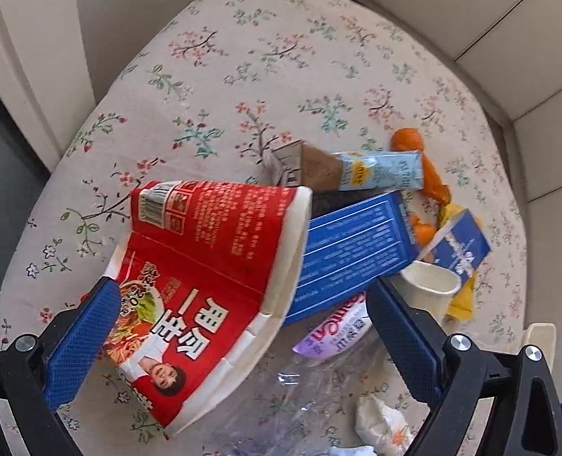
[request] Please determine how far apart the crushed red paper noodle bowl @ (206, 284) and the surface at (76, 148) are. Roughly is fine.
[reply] It comes to 16 centimetres.
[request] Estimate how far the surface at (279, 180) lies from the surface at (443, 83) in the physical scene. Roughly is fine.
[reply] Somewhere around 37 centimetres.
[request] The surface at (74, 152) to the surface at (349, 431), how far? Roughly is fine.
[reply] Around 33 centimetres.
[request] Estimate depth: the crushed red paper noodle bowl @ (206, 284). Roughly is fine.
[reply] About 15 centimetres.
